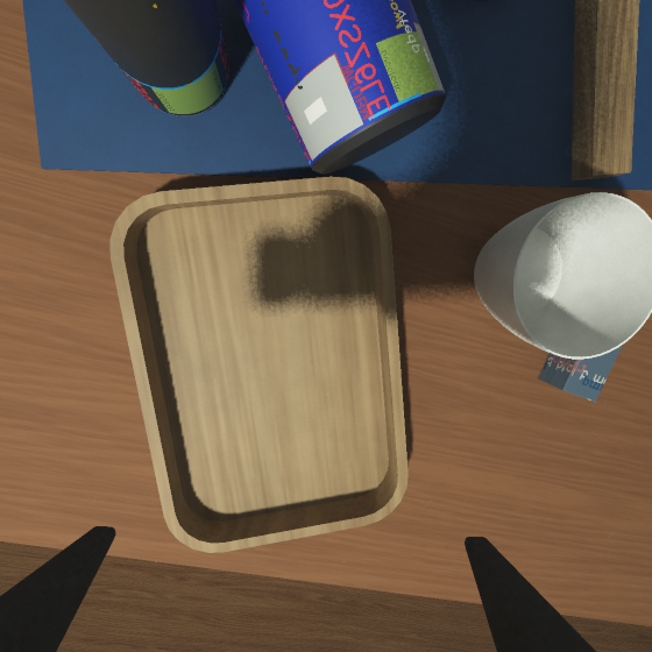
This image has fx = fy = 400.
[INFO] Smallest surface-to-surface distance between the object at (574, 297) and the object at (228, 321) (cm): 5
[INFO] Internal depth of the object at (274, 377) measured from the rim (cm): 2
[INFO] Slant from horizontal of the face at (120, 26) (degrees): 90
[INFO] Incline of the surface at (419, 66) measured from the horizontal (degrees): 30
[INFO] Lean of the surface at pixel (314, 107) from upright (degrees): 38
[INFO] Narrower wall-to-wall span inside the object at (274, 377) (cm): 14
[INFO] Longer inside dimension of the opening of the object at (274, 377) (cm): 20
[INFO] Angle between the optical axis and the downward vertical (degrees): 13
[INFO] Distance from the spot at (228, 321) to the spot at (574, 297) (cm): 22
